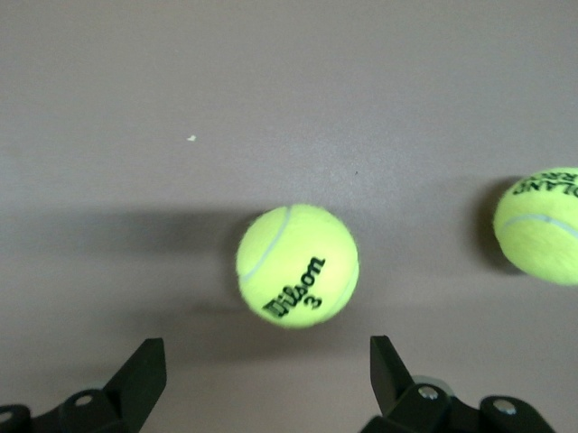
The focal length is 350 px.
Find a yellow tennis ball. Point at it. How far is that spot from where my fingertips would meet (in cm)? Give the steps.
Where the fingertips would meet: pixel (268, 345), depth ≈ 16.4 cm
Yellow tennis ball: pixel (298, 266), depth ≈ 16.8 cm
Ahead = object depth - fingertip depth = 16.8 - 16.4 = 0.4 cm
Right of the fingertips ≈ 1.4 cm
Down from the fingertips ≈ -3.6 cm
Total distance = √(ahead² + right² + down²) = √(0.4² + 1.4² + (-3.6)²) = 3.9 cm
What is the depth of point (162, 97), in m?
0.224
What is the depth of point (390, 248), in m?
0.233
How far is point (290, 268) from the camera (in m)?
0.168
